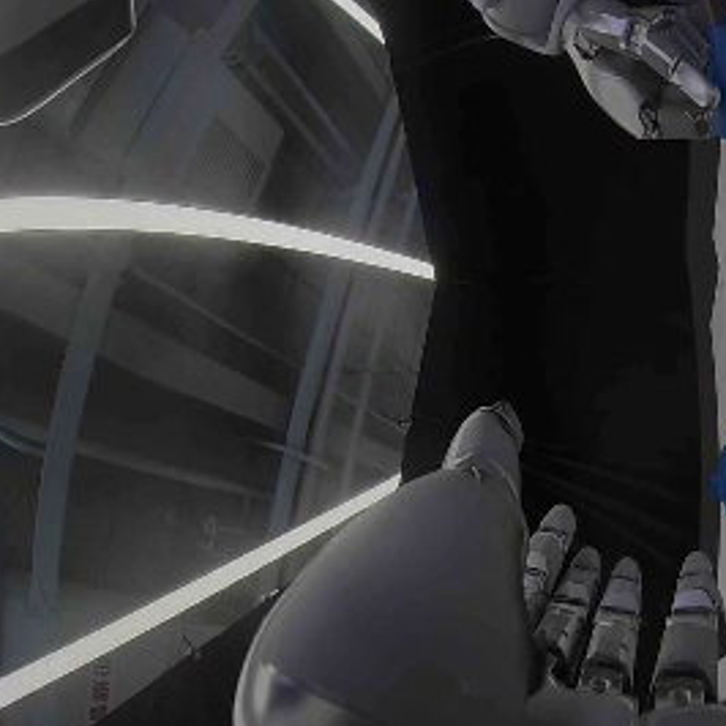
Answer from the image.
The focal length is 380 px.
Q: Compute the depth of point x=140, y=623 in camera coordinates.
A) 1.29 meters B) 0.73 meters
A: A) 1.29 meters
Q: Figure out whether point x=135, y=334 or point x=282, y=148 is nearer the camera.
A) point x=135, y=334 B) point x=282, y=148
A: A) point x=135, y=334
Q: How far is point x=255, y=410 from me, looking through this camera?
A) 4.07 meters B) 2.39 meters
A: B) 2.39 meters
Q: Is point x=115, y=380 located more distant from the camera compared to point x=126, y=216?
A) No B) Yes
A: B) Yes
Q: is point x=233, y=328 further away than 1 meter from cam
A) Yes B) No
A: A) Yes
Q: In three-dimensional space, how far apart are point x=135, y=334 and point x=115, y=380?
A) 0.22 meters B) 0.11 meters
A: A) 0.22 meters
